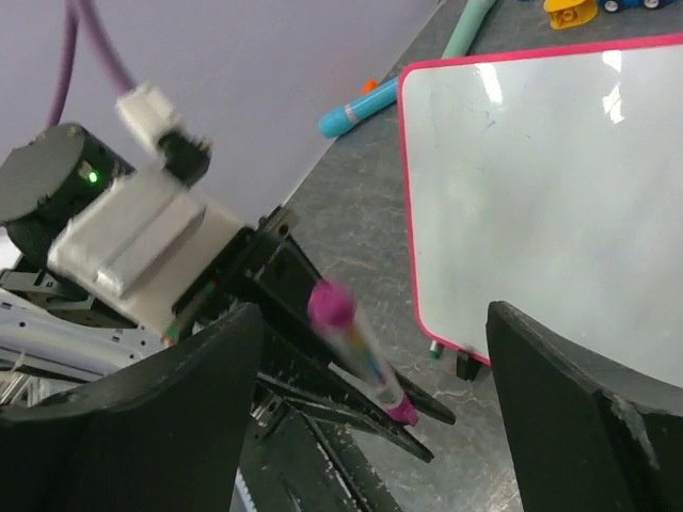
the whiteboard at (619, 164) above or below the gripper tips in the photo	above
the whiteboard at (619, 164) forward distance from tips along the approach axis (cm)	15
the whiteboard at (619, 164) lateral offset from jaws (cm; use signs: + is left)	-16
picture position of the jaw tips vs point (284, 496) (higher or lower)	higher
